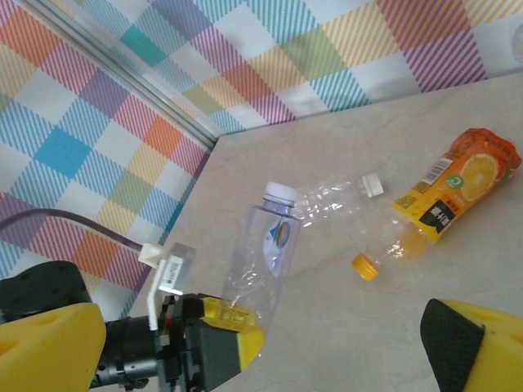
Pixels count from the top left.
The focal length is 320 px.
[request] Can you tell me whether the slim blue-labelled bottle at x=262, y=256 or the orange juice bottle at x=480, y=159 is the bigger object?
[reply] The orange juice bottle
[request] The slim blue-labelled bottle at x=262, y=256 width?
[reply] 5.5 cm
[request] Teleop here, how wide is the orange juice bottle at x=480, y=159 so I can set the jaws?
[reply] 5.4 cm
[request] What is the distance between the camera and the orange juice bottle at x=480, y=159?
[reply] 32.2 cm
